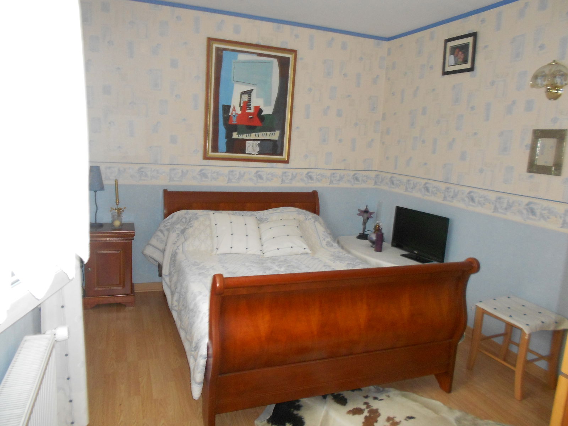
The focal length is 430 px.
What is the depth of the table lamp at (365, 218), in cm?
442.7
